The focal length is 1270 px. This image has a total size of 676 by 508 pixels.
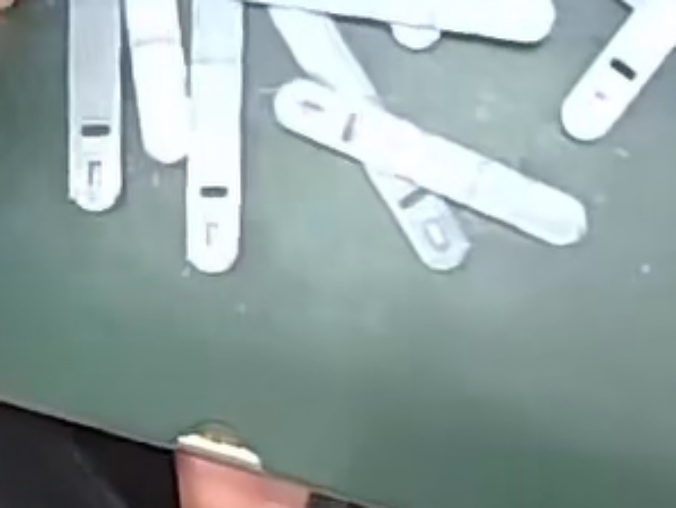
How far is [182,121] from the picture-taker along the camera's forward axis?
0.379m

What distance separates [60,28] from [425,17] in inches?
4.23

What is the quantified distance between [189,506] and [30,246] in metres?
0.247

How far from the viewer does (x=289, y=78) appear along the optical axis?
376mm

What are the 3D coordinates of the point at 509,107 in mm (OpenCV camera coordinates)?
(50, -42, 373)

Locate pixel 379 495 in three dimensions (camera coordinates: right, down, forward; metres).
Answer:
(0.012, 0.072, 0.376)

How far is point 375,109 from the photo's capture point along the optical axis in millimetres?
374

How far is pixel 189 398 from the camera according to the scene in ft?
1.255

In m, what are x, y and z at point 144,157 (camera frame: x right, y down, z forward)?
(-0.057, -0.028, 0.380)

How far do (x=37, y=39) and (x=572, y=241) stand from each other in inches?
6.61

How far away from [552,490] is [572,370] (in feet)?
0.119

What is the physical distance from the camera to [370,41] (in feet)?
1.232

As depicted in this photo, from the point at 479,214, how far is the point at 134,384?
0.378ft

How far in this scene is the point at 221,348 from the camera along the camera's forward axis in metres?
0.380

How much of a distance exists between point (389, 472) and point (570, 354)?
0.064 metres

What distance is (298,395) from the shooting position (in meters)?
0.378

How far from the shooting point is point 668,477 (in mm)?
369

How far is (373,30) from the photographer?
0.376 meters
